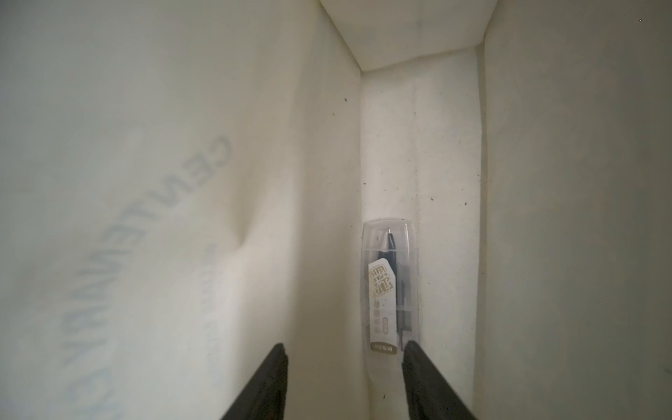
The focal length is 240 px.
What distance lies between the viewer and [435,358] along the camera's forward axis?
243 millimetres

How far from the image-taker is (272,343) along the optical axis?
150mm

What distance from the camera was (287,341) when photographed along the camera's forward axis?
0.522 ft

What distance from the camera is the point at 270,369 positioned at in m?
0.078

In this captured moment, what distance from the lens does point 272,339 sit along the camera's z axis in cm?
15.0

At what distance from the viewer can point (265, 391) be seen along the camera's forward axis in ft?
0.231

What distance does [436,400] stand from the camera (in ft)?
0.212
